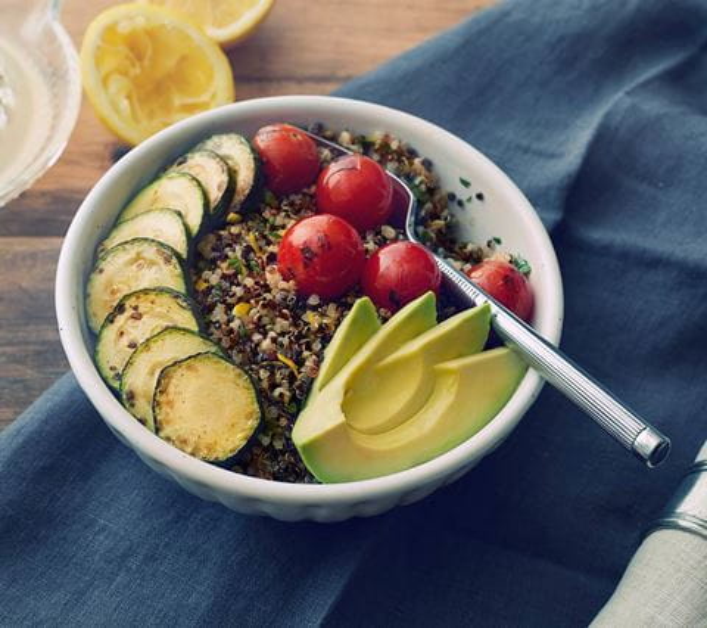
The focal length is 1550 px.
From this photo, how wide is the avocado slice at [417, 434]? Approximately 41mm
How far is the cherry tomato at [321, 255] away from the metal fork at [541, 350]? Approximately 83mm
The white ceramic bowl at [476, 229] width? Approximately 178mm
I'm about to grab the cherry tomato at [321, 255]. How wide is it? Approximately 30mm
The bowl of quinoa salad at [299, 317] width? Approximately 167mm
